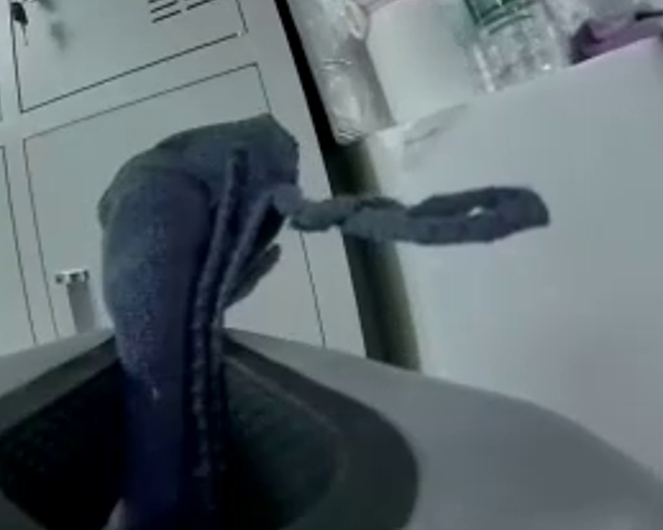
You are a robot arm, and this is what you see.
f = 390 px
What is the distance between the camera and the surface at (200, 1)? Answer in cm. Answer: 27.7 cm
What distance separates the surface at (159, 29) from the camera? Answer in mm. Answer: 279 mm
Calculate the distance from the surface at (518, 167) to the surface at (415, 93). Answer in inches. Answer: 3.6 in
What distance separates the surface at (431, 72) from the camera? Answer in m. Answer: 0.281 m
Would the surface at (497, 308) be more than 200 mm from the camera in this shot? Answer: yes
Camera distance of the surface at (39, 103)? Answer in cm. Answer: 28.5 cm
